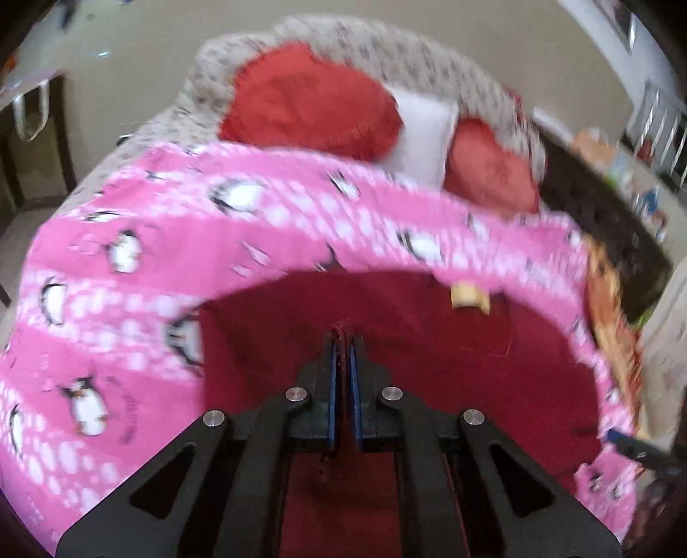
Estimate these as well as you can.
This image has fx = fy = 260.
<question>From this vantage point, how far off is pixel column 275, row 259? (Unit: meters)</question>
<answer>The depth is 0.205 meters.</answer>
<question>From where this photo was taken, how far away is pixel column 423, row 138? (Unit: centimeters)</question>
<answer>Pixel column 423, row 138 sits about 58.8 centimeters away.</answer>
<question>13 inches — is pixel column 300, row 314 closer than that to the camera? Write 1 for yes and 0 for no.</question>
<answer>1</answer>
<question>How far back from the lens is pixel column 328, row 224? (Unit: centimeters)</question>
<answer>The depth is 23.8 centimeters.</answer>
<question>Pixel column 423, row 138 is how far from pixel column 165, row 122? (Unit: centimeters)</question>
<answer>I'd say 71.3 centimeters.</answer>
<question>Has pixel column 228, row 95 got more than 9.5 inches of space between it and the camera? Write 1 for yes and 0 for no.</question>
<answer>1</answer>
